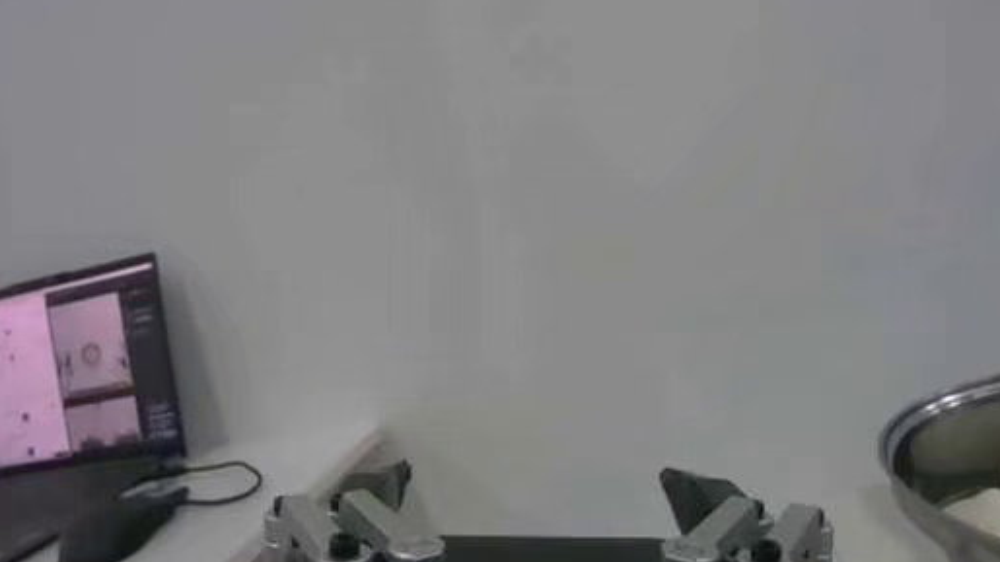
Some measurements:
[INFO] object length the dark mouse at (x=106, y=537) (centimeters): 11.7
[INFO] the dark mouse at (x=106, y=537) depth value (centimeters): 51.6
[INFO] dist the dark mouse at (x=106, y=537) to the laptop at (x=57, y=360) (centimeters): 41.7
